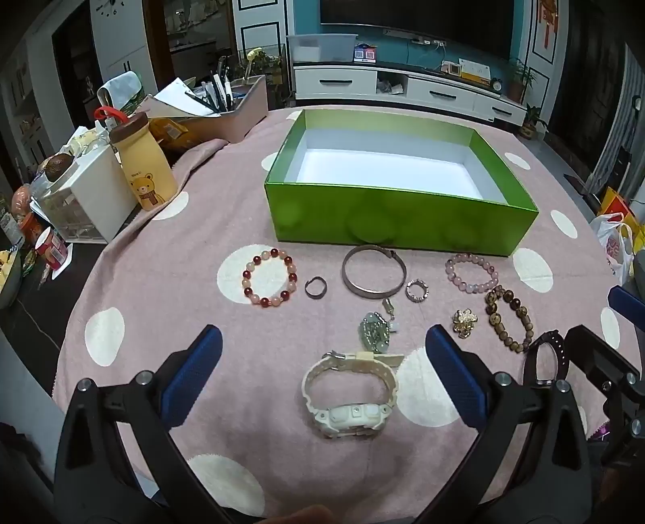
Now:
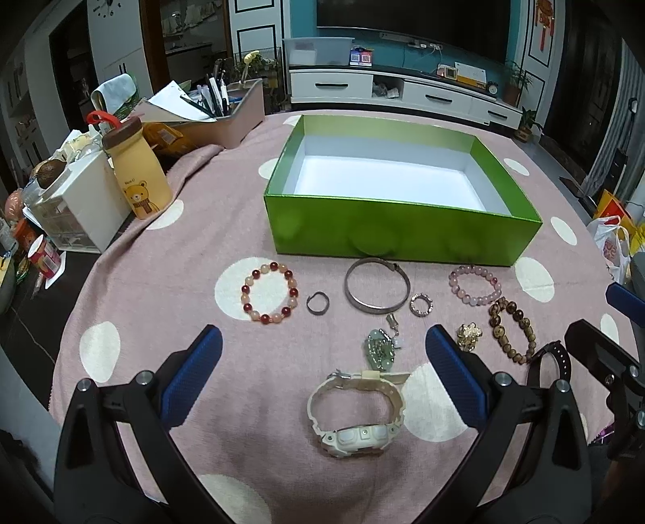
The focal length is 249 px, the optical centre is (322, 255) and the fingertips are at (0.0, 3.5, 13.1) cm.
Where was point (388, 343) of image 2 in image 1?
[382, 326]
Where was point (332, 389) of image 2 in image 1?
[328, 370]
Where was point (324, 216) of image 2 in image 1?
[324, 205]
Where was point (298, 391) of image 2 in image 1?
[294, 372]
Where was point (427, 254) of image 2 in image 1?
[424, 242]
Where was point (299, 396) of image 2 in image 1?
[295, 377]
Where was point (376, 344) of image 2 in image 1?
[371, 327]
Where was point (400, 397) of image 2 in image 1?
[394, 378]
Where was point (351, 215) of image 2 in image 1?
[350, 203]
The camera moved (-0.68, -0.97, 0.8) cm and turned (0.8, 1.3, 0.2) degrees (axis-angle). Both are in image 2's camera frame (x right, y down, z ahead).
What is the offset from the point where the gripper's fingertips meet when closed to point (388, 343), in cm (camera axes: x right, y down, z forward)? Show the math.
Same point in image 1: (382, 326)
Lens distortion: too large to triangulate
Depth ~ 17.6 cm
Right of the camera ~ 5.0 cm
Down from the camera ~ 6.7 cm
From the fingertips = (right, down, depth) - fingertips = (5.0, 6.7, 17.6) - (0.0, 3.5, 13.1) = (5.0, 3.2, 4.5) cm
Between the fingers? no
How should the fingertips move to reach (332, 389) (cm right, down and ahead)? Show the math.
Same point in image 1: (328, 370)
Lens distortion: too large to triangulate
Depth ~ 16.6 cm
Right of the camera ~ 0.8 cm
Down from the camera ~ 10.0 cm
From the fingertips = (right, down, depth) - fingertips = (0.8, 10.0, 16.6) - (0.0, 3.5, 13.1) = (0.8, 6.5, 3.5) cm
Between the fingers? no
